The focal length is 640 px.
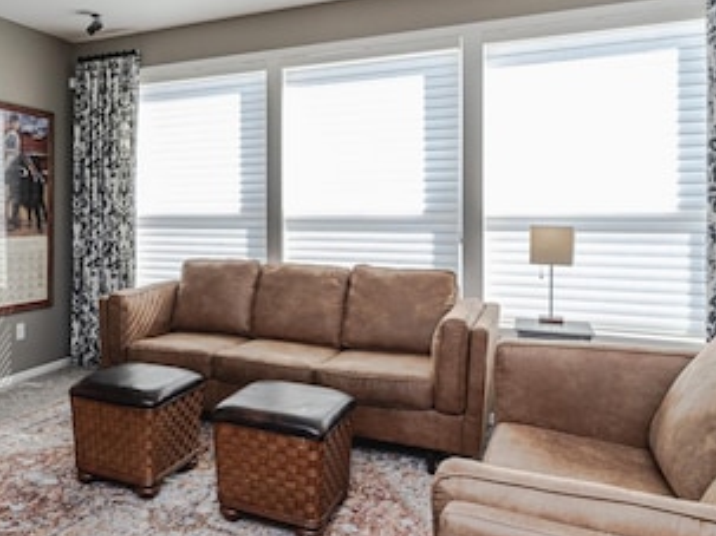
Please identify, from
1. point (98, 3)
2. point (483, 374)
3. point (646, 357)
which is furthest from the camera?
point (98, 3)

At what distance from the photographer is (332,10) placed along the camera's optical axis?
166 inches

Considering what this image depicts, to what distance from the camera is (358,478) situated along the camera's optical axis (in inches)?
122

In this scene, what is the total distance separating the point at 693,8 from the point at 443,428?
257 centimetres

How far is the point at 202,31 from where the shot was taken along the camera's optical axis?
4.46 meters

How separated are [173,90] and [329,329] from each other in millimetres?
2213

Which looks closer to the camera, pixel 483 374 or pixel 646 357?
pixel 646 357

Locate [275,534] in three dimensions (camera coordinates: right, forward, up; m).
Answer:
(-0.34, 2.49, -1.00)

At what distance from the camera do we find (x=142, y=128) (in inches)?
184

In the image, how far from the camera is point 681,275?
393cm

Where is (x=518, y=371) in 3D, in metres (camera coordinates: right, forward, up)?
(0.56, 2.62, -0.37)

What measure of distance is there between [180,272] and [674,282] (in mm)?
2982

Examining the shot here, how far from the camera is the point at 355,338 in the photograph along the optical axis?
383 centimetres

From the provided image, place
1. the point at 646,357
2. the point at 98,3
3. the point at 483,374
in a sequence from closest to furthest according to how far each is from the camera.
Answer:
the point at 646,357
the point at 483,374
the point at 98,3

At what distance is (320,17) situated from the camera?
425 centimetres

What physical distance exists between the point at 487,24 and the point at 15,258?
350cm

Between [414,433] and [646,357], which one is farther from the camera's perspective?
[414,433]

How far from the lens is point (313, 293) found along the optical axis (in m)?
3.97

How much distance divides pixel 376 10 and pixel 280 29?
673 millimetres

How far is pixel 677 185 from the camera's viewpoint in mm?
3903

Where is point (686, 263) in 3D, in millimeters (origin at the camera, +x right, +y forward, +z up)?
(1671, 3923, 53)

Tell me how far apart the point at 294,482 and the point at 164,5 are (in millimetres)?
3152

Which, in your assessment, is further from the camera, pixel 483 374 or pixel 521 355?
pixel 483 374
